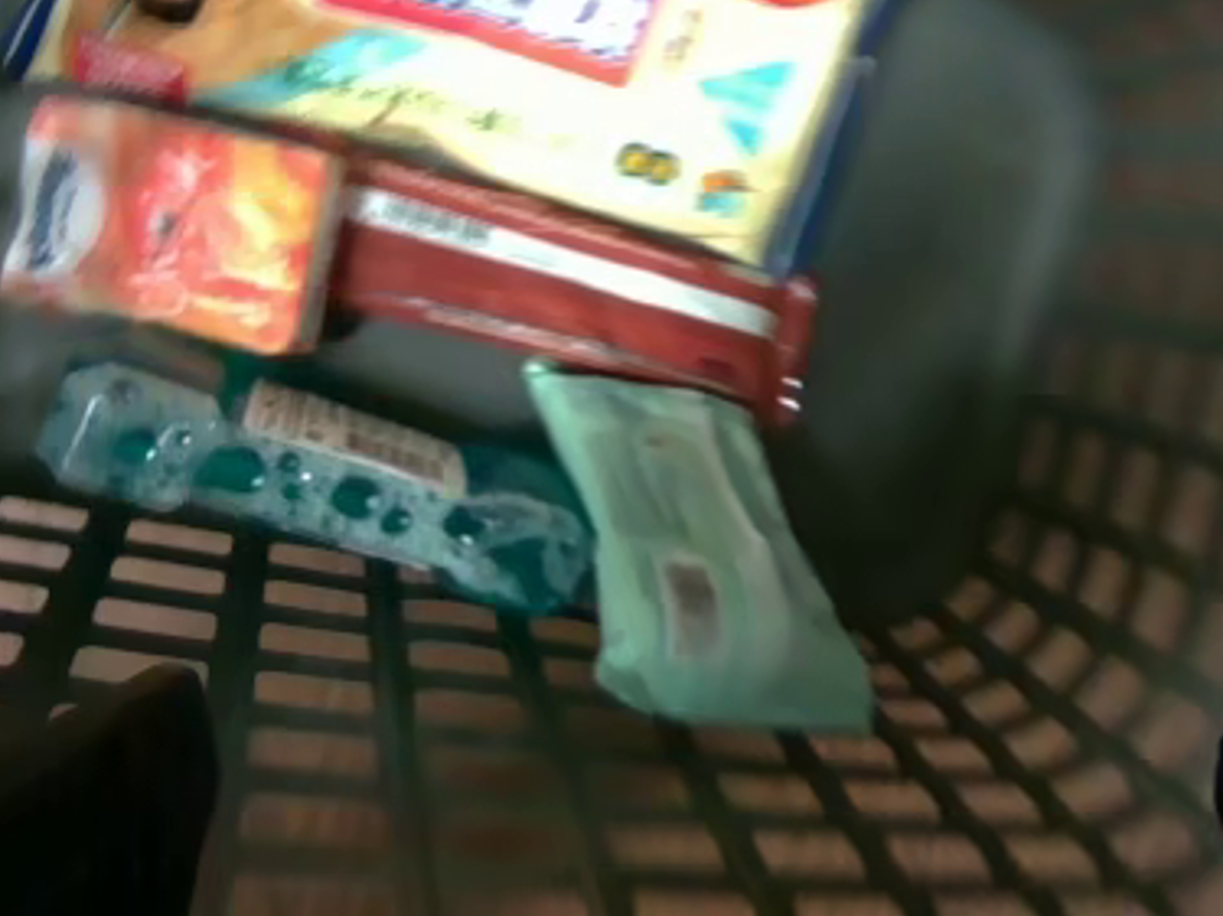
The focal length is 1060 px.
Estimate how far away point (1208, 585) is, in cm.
32.5
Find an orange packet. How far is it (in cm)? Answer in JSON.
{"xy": [167, 242], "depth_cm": 27.9}
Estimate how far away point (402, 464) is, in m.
0.29
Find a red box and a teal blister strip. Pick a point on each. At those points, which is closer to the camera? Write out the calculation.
Red box: pixel (591, 304), depth ≈ 33.3 cm
Teal blister strip: pixel (298, 474), depth ≈ 28.0 cm
Comparison: 28.0 < 33.3
Closer: teal blister strip
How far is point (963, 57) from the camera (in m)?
0.36
